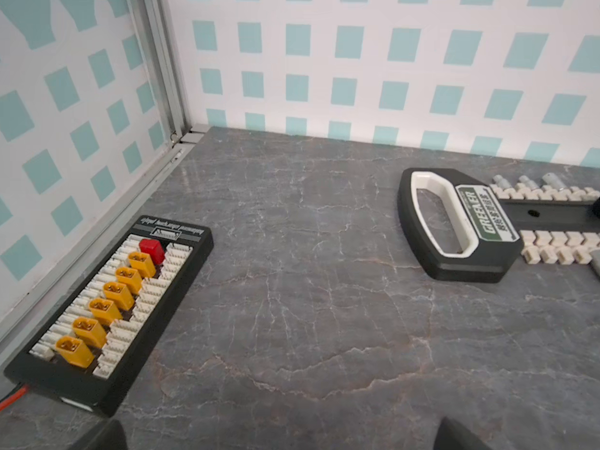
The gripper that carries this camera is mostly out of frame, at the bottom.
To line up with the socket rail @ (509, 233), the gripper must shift right.
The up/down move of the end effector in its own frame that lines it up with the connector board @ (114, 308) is 3.3 cm down.
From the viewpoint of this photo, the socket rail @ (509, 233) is 25.5 cm away.
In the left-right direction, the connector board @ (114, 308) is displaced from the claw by 10.5 cm to the left.
